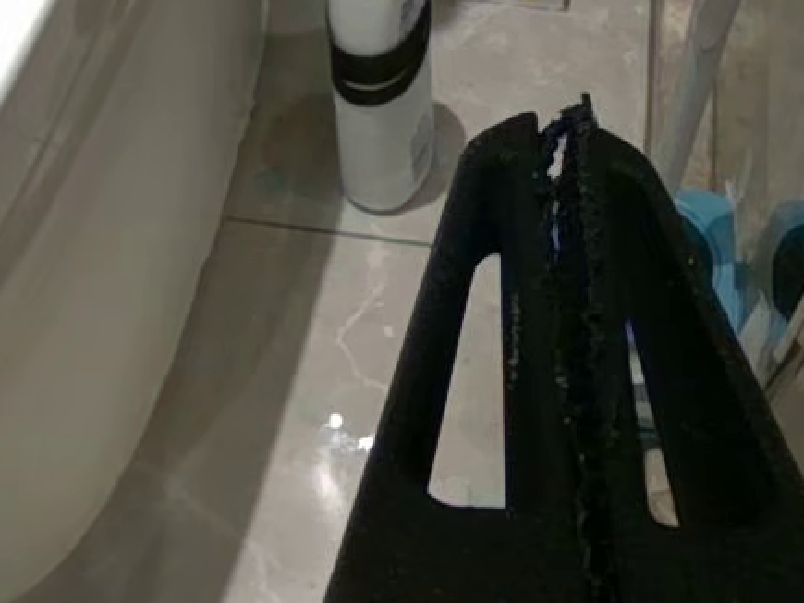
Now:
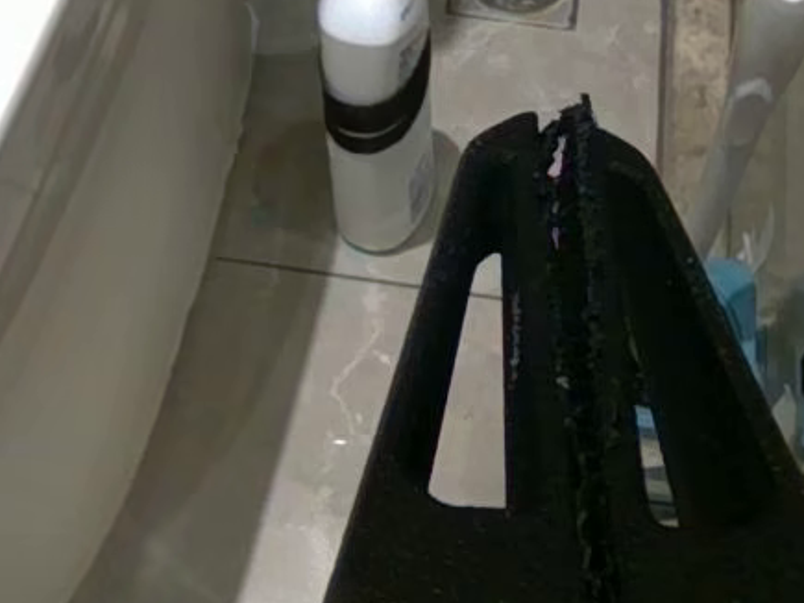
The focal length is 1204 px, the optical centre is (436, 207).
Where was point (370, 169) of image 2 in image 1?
[374, 124]
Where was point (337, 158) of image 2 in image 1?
[343, 115]
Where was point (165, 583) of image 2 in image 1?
[179, 515]
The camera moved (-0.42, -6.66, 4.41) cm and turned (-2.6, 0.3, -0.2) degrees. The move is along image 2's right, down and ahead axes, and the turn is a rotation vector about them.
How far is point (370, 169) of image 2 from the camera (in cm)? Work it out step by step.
Match in image 1: (374, 124)
Lens distortion: small
Without the rotation = (374, 124) rotated by (2.6, -0.3, 0.2) degrees = (368, 69)
Parallax in y = 69 - 169 = -100 px
Pixels from centre = 69 - 207 = -138 px
Depth = (focal length * move down - pixels from centre * move ahead) / parallax = (1204 * (-6.66) - (-138) * 4.41) / (-100) = (-8018.64 - (-608.58)) / (-100) = -7410.06 / (-100) = 74.1 cm
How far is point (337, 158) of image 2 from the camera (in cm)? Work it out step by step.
Match in image 1: (343, 115)
Lens distortion: small
Without the rotation = (343, 115) rotated by (2.6, -0.3, 0.2) degrees = (337, 59)
Parallax in y = 59 - 158 = -99 px
Pixels from centre = 59 - 207 = -148 px
Depth = (focal length * move down - pixels from centre * move ahead) / parallax = (1204 * (-6.66) - (-148) * 4.41) / (-99) = (-8018.64 - (-652.68)) / (-99) = -7365.96 / (-99) = 74.4 cm
